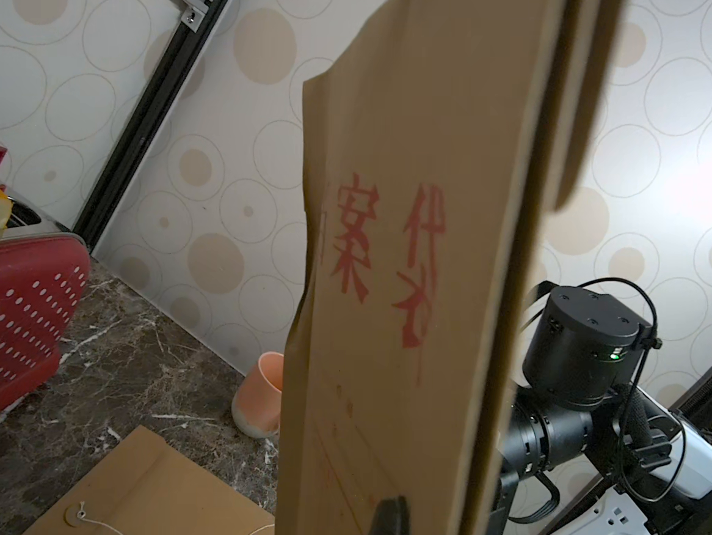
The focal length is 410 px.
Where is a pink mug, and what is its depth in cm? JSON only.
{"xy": [259, 395], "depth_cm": 59.0}
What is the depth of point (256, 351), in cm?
77.4
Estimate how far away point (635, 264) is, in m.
0.69
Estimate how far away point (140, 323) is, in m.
0.64
